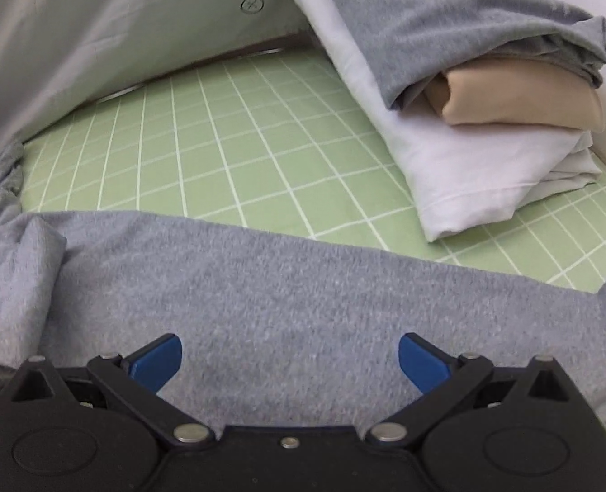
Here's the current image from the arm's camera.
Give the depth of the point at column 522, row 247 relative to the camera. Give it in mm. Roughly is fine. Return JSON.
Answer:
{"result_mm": 202}
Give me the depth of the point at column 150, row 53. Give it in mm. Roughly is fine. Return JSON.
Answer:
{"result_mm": 336}
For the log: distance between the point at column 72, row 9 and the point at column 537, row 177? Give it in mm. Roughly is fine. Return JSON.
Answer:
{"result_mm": 488}
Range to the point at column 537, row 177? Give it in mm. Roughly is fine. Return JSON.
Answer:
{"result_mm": 193}
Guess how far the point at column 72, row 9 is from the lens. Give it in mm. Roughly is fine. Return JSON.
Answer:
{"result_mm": 244}
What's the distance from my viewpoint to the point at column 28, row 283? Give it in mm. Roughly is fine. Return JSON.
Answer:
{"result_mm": 172}
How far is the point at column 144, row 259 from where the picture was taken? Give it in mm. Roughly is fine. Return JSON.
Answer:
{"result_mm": 208}
